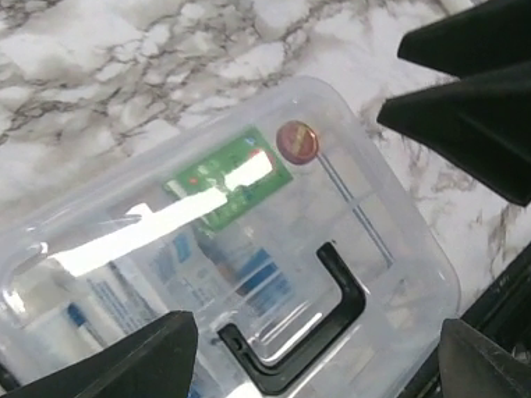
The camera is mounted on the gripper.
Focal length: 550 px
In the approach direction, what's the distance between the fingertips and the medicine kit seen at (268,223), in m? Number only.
0.108
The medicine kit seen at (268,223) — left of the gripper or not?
yes
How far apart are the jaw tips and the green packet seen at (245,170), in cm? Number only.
14.4
